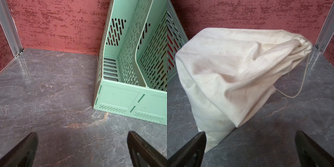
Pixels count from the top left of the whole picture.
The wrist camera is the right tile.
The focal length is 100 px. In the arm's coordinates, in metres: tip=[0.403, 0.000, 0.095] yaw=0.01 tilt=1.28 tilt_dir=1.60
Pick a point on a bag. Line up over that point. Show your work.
Bag: pixel (232, 70)
Where the gripper would land: (252, 157)
Offset right in the picture ~ -0.021 m
Offset up in the picture ~ 0.068 m
Picture right, in the arm's axes = (cos(yaw), sin(yaw)) = (cos(0.01), sin(0.01)) = (1.000, 0.010)
Picture up, in the arm's axes = (-sin(yaw), cos(yaw)) = (-0.010, 1.000)
Move = offset right * picture right + offset up * picture up = -0.021 * (1.000, 0.010) + 0.068 * (-0.010, 1.000) = (-0.022, 0.068) m
New position = tip + move = (0.403, 0.000) + (-0.022, 0.068) = (0.381, 0.068) m
Distance to move = sqrt((-0.022)**2 + 0.068**2) = 0.071 m
Lined up to begin with (within 0.02 m)? 0.071 >= 0.02, so no
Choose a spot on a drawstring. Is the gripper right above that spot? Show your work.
Drawstring: pixel (304, 76)
Where the gripper would land: (252, 157)
Offset right in the picture ~ 0.150 m
Offset up in the picture ~ 0.175 m
Picture right, in the arm's axes = (cos(yaw), sin(yaw)) = (cos(0.01), sin(0.01)) = (1.000, 0.010)
Picture up, in the arm's axes = (-sin(yaw), cos(yaw)) = (-0.010, 1.000)
Move = offset right * picture right + offset up * picture up = 0.150 * (1.000, 0.010) + 0.175 * (-0.010, 1.000) = (0.148, 0.176) m
New position = tip + move = (0.403, 0.000) + (0.148, 0.176) = (0.551, 0.176) m
Distance to move = sqrt(0.148**2 + 0.176**2) = 0.230 m
Lined up (within 0.02 m)? 0.230 >= 0.02, so no
